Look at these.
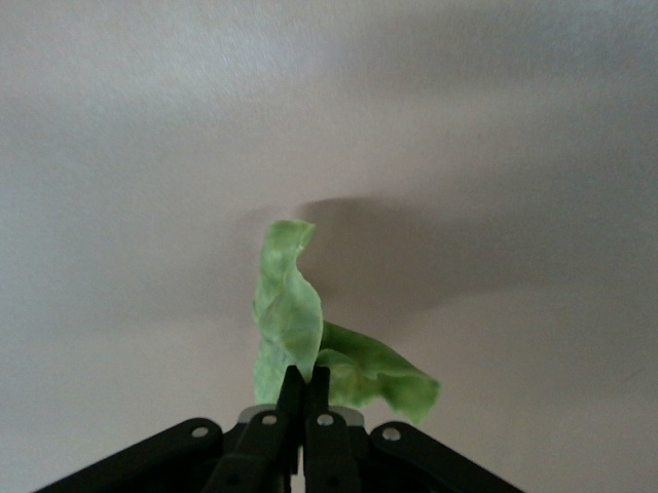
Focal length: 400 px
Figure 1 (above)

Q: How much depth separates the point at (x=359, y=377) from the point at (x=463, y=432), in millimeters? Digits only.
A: 121
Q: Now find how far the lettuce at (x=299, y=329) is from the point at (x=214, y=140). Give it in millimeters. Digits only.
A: 110
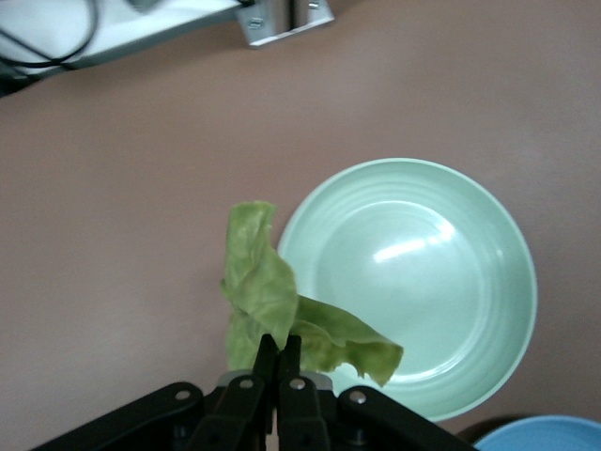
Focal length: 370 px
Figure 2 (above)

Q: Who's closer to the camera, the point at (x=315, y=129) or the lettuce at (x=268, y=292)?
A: lettuce at (x=268, y=292)
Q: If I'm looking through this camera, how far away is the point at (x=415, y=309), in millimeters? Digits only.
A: 289
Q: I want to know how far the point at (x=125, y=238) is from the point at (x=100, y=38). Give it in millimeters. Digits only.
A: 207
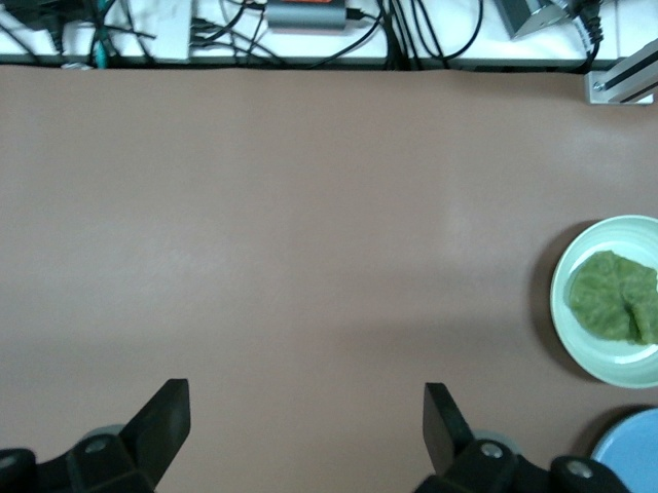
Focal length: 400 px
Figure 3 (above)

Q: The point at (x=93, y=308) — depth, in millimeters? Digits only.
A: 445
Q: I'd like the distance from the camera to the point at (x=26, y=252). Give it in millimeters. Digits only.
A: 444
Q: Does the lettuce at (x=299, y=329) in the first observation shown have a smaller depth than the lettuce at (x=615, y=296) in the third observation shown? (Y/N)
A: Y
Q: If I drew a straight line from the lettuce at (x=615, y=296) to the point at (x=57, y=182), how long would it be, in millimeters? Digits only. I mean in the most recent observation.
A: 664
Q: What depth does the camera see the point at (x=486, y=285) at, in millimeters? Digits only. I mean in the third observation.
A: 473
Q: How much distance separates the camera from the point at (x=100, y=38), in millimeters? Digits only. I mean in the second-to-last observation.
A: 353
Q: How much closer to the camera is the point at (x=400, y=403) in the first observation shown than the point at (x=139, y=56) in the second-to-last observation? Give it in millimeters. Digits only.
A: 169
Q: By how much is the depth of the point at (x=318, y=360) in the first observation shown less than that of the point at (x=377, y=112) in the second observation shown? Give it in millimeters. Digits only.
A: 171
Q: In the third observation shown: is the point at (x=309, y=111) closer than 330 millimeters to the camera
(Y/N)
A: N
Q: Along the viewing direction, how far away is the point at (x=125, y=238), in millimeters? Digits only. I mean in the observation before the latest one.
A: 303
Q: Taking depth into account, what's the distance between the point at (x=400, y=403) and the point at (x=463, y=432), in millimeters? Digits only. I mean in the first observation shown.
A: 146
